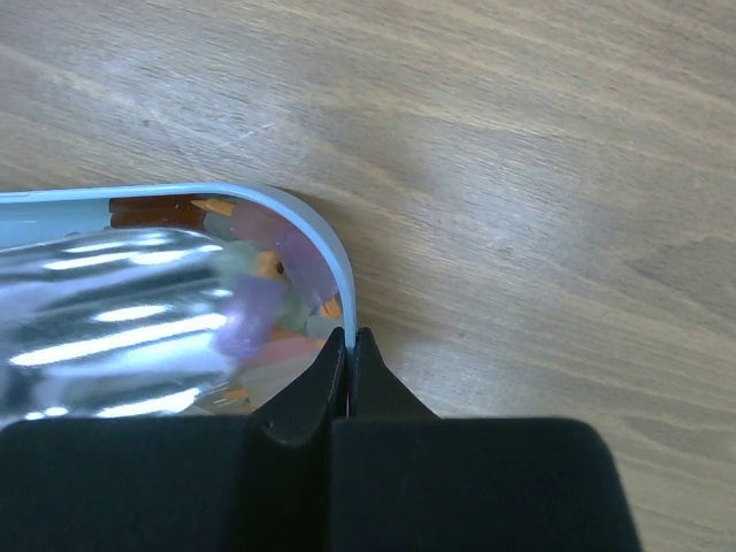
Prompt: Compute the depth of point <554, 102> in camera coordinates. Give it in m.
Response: 0.152 m

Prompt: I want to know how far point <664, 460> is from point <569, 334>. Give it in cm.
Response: 7.0 cm

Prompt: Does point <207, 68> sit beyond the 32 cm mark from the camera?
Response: nope

